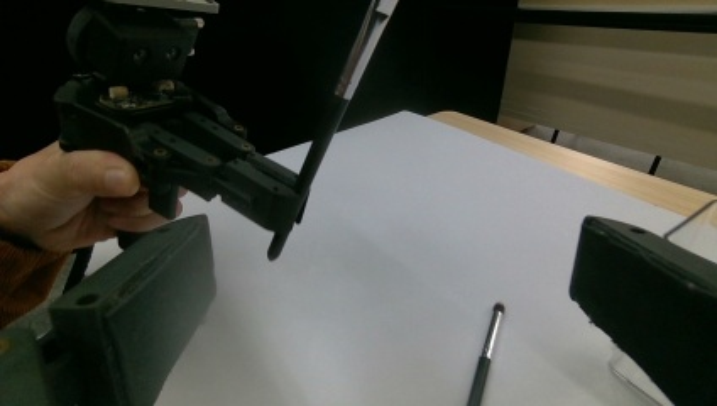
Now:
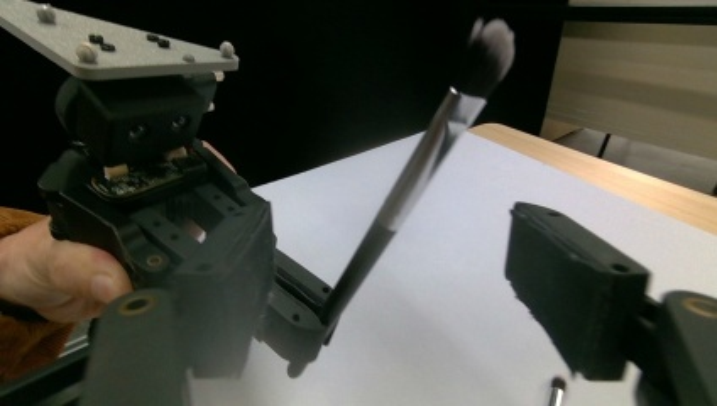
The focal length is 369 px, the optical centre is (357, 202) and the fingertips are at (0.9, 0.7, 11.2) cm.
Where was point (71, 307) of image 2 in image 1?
[67, 230]
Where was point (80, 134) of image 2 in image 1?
[88, 60]
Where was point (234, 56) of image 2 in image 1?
[214, 2]
